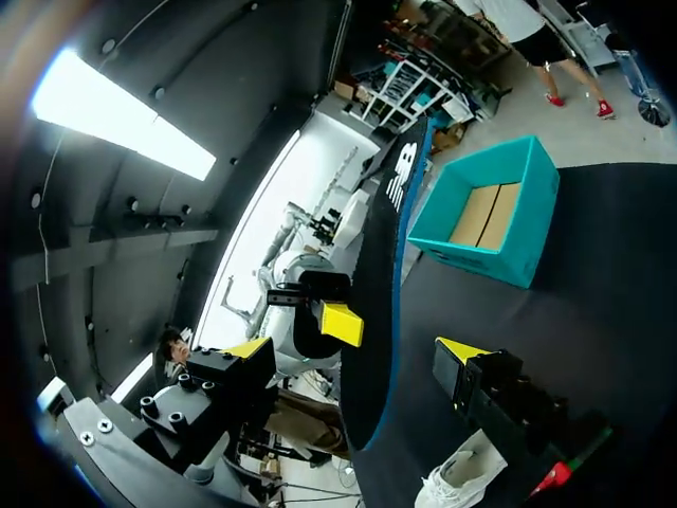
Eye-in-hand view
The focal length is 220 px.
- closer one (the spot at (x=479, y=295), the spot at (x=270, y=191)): the spot at (x=479, y=295)
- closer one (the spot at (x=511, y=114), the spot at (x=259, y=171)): the spot at (x=511, y=114)
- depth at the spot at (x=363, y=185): 474 cm
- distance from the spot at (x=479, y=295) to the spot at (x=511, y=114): 277 cm
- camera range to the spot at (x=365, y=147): 459 cm
